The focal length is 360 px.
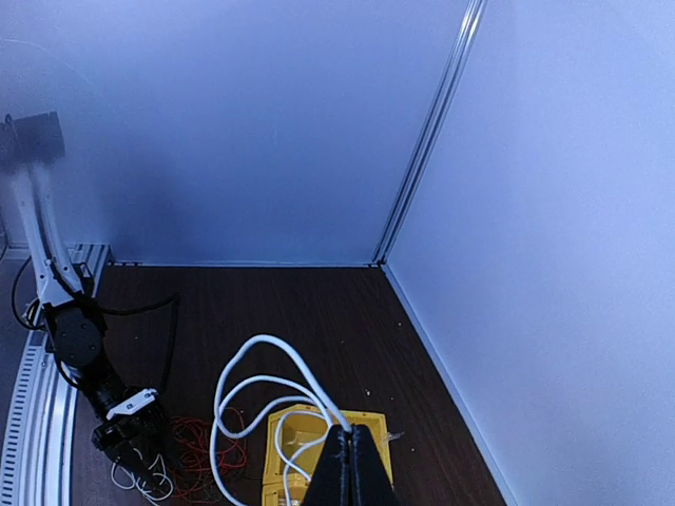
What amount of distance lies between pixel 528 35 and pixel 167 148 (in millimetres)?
735

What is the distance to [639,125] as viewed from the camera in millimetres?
359

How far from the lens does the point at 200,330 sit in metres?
0.64

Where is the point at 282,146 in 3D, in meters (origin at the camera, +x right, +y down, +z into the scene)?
(-0.127, -0.220, 0.724)

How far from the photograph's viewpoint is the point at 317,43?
60.5 centimetres

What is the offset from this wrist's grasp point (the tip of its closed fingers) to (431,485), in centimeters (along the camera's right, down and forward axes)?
(15.0, 34.6, 41.6)

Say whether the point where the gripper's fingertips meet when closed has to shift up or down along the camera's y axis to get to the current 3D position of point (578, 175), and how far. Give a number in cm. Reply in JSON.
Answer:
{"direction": "up", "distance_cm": 17.1}

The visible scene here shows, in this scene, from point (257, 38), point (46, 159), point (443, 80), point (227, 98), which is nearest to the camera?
point (46, 159)

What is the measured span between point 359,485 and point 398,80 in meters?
0.77

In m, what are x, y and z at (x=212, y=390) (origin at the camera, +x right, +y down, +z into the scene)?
(-0.223, 0.239, 0.553)

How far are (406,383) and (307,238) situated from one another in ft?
1.42

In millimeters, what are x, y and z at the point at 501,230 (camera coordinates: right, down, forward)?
(294, -38, 619)

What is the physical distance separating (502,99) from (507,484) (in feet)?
2.41

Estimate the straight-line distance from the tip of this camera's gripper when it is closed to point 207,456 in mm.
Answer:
492

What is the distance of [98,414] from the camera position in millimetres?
332

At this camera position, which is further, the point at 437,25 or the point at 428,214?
the point at 428,214

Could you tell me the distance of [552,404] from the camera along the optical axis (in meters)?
0.49

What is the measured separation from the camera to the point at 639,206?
0.37 metres

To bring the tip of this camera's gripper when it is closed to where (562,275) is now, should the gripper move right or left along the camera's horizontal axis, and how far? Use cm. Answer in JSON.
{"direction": "right", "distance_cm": 34.8}

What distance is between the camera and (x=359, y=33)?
2.006 feet

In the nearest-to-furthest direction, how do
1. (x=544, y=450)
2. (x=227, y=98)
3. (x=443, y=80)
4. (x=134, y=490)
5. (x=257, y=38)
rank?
(x=134, y=490)
(x=544, y=450)
(x=257, y=38)
(x=227, y=98)
(x=443, y=80)

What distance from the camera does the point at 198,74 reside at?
573mm

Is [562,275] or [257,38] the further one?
[257,38]

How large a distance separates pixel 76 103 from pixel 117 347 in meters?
0.47

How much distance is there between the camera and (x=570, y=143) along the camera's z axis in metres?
0.47

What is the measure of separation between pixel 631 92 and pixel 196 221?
868 mm

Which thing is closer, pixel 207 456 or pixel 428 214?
pixel 207 456
